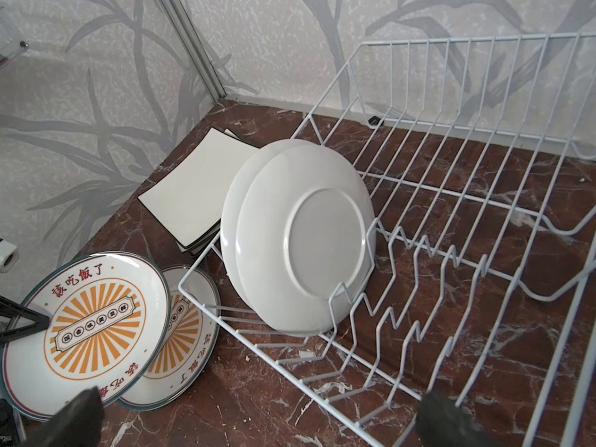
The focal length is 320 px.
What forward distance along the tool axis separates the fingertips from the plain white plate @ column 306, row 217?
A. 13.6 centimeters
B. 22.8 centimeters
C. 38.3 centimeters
B
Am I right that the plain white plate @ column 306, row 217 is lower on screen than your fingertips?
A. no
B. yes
A
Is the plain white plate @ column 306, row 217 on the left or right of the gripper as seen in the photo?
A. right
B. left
A
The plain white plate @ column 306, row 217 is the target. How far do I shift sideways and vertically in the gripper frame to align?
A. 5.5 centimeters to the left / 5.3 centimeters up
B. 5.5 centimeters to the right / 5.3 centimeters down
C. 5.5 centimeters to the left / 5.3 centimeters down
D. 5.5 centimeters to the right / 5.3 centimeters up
B
